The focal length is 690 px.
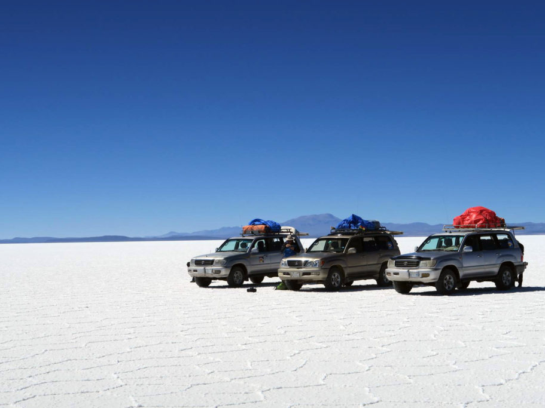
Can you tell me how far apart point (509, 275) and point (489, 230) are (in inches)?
52.3

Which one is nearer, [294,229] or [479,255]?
[479,255]

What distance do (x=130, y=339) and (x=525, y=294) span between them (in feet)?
36.2

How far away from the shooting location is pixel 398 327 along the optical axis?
38.7 feet

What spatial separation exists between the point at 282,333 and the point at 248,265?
10.3 meters

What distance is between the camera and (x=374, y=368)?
830 cm

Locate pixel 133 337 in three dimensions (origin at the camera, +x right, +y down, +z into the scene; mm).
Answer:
(-2206, 2111, 10929)

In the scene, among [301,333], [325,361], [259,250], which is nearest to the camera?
[325,361]

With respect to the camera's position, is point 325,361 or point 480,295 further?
point 480,295

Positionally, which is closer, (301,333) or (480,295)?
(301,333)

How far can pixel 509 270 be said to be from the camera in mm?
19111

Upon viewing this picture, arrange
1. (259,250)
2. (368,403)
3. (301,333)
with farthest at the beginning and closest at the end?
(259,250) > (301,333) > (368,403)

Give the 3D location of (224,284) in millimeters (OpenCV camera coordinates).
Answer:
(-1607, 2691, 23207)

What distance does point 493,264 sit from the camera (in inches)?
739

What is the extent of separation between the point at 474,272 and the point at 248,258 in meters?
6.88

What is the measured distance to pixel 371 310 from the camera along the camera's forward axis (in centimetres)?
1437

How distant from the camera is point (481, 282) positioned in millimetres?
22551

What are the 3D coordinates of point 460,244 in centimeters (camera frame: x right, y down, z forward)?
(499, 108, 1837)

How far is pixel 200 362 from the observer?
28.8ft

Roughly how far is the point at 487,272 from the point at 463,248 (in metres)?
1.07

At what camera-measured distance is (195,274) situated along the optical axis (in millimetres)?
21092

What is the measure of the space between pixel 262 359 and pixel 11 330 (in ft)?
17.5

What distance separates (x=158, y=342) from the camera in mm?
10331
